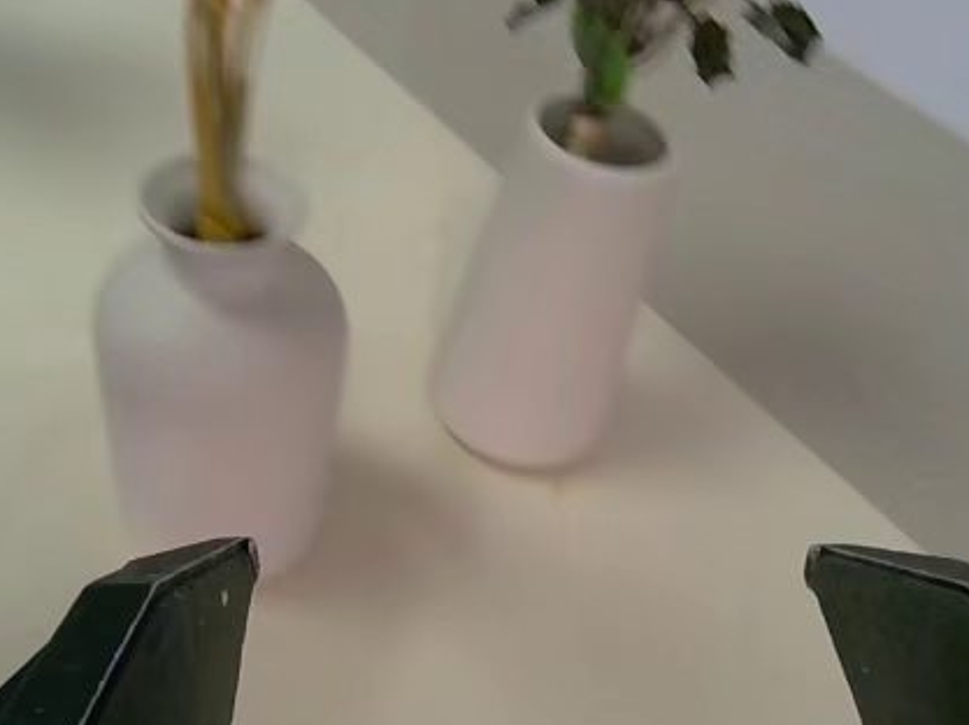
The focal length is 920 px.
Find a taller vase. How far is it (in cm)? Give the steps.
Location: (221, 338)
Edge pixels: (95, 346), (341, 383)
Apparent size = sqrt((341 - 95)^2 + (383 - 346)^2) = 249 px
Real size: about 7.3 cm
Depth = focal length * real size / apparent size = 920 * 7.3 / 249 = 27.0 cm
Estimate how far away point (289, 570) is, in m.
0.352
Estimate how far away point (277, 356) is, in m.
0.263
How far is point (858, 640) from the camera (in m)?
0.096
